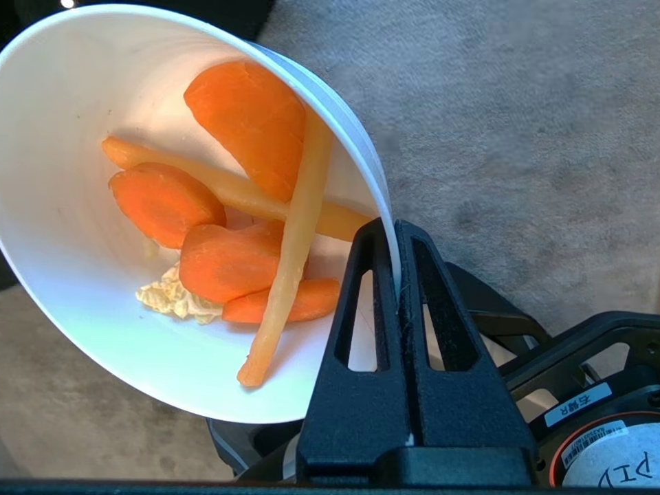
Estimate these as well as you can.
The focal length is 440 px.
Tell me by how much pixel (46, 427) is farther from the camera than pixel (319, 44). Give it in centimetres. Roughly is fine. Roughly 45 centimetres.
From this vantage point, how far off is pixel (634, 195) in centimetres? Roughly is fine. Roughly 69 centimetres.
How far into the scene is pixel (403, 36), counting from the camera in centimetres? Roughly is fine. Roughly 62 centimetres.
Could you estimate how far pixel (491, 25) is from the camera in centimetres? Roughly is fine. Roughly 60 centimetres.
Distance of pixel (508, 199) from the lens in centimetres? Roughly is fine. Roughly 72 centimetres.
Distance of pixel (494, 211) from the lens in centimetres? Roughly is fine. Roughly 73 centimetres.
